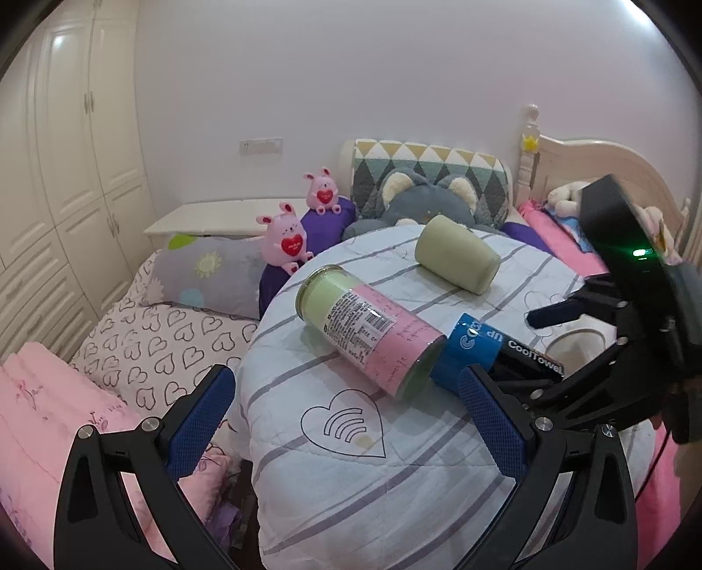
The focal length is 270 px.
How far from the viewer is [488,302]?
0.32m

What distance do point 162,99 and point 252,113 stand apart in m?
0.69

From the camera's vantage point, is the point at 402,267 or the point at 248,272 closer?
the point at 402,267

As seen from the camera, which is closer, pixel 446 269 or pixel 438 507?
pixel 438 507

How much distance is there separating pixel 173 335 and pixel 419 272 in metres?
0.89

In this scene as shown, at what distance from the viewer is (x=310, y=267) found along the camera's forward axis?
15.37 inches

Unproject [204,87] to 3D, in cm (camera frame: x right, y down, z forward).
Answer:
(-75.9, -109.2, 100.5)

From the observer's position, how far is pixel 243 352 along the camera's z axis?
31.05 inches

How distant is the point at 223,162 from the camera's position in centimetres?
128.7

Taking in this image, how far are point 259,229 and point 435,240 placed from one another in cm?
92.3

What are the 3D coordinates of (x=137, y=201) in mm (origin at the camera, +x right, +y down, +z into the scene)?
(-1412, -593, 1366)

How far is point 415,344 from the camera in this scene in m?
0.19

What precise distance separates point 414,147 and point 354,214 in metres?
0.40

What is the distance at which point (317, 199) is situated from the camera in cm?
89.6

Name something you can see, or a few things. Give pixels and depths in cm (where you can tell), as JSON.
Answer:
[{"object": "grey plush cat", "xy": [421, 202], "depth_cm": 89.6}, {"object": "pink-and-green cup", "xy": [369, 333], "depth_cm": 20.4}, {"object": "blue-and-black CoolTowel can", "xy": [487, 355], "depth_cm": 18.1}, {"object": "white cup", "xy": [579, 347]}, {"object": "pale green cup", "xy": [456, 254], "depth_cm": 32.0}, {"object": "round table", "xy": [395, 496], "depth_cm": 14.7}]

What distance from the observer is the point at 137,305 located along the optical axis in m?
0.95

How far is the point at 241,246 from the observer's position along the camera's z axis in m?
0.98

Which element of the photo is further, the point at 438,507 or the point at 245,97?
the point at 245,97
